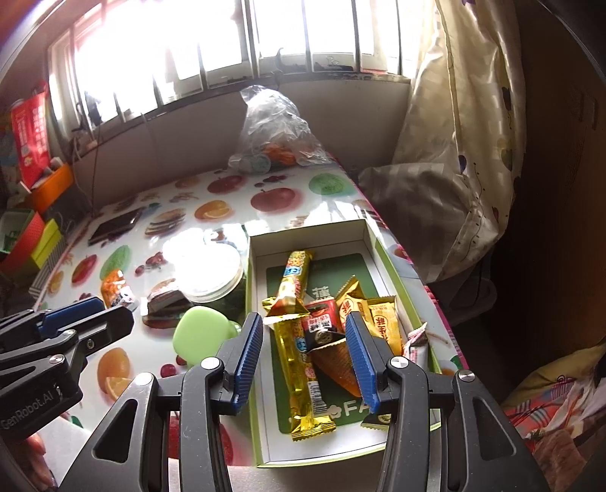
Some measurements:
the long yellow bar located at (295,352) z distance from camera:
7.1 inches
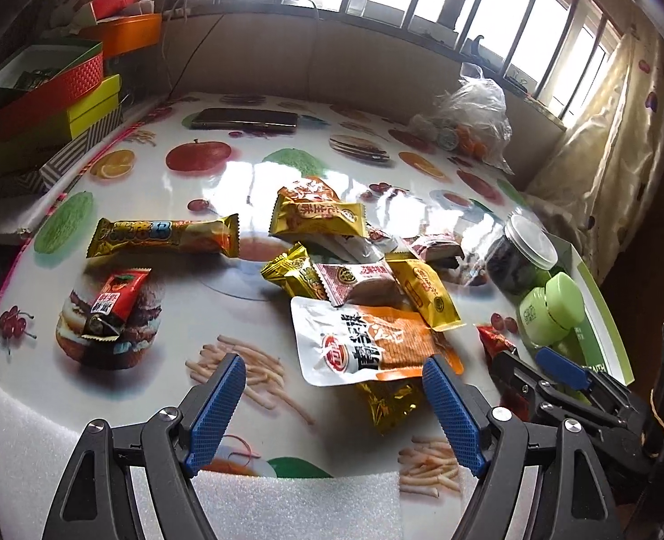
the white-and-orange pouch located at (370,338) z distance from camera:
6.0 inches
